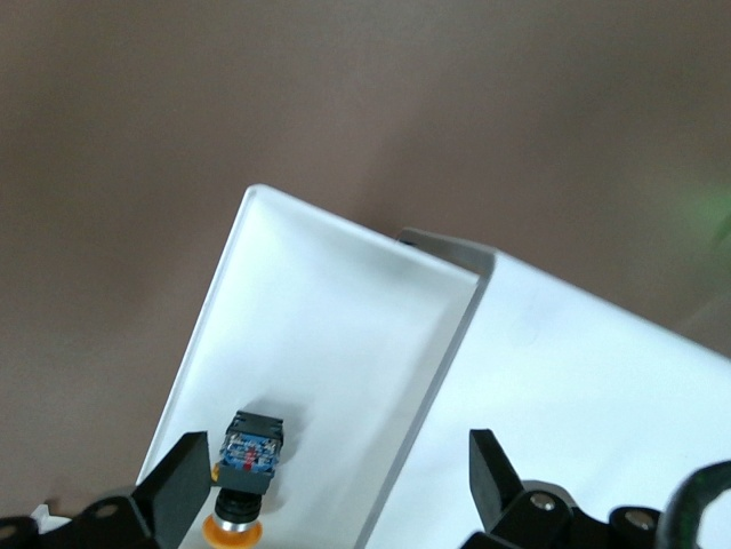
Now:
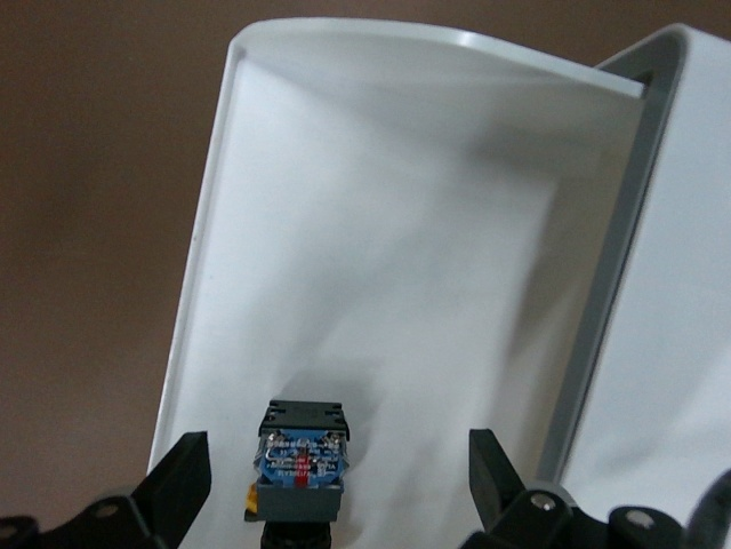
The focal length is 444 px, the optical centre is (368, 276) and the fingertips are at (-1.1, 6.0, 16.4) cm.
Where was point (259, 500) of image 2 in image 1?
[219, 474]
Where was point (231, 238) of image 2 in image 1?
[229, 306]
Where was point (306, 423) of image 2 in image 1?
[256, 431]
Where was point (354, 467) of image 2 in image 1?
[284, 462]
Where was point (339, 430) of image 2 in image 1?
[276, 439]
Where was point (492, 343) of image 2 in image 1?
[389, 396]
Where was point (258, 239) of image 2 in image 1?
[247, 309]
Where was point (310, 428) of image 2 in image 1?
[257, 435]
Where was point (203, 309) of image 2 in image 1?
[204, 347]
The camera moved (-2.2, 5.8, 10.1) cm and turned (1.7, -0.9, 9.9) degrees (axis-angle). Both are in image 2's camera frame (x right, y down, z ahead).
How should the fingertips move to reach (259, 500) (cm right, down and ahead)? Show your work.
Match in image 1: (219, 474)
Lens distortion: small, but the point shifts too little to triangulate reliably
Estimated depth ≈ 16.9 cm
Right of the camera = (x − centre x) × depth ÷ focal length = (259 − 368) × 16.9 ÷ 444 = -4.1 cm
Down from the camera = (y − centre y) × depth ÷ focal length = (500 − 276) × 16.9 ÷ 444 = 8.5 cm
Offset = (right, down, depth) − fingertips = (-4.1, 8.5, 16.9) − (-1.1, 6.0, 16.4) = (-3.0, 2.5, 0.5) cm
Would closing now pinch that exact spot? no
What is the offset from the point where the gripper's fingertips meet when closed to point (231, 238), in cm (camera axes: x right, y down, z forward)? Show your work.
Match in image 1: (229, 306)
Lens distortion: small
Corrected for the turn = (229, 306) rotated by (-1.7, 0.9, -9.9) degrees = (244, 342)
Shift in y = 342 − 238 = 104 px
Pixels from centre = 342 − 276 = 66 px
Depth = (focal length × move down − pixels from centre × move ahead) ÷ shift = (444 × 5.8 − 66 × 10.1) ÷ 104 = (2575.2 − 666.6) ÷ 104 = 1908.6 ÷ 104 = 18.4 cm
Right of the camera = (x − centre x) × depth ÷ focal length = (231 − 368) × 18.4 ÷ 444 = -5.7 cm
Down from the camera = (y − centre y) × depth ÷ focal length = (238 − 276) × 18.4 ÷ 444 = -1.6 cm
Offset = (right, down, depth) − fingertips = (-5.7, -1.6, 18.4) − (-1.1, 6.0, 16.4) = (-4.6, -7.6, 2.0) cm
Would closing now pinch that exact spot? no
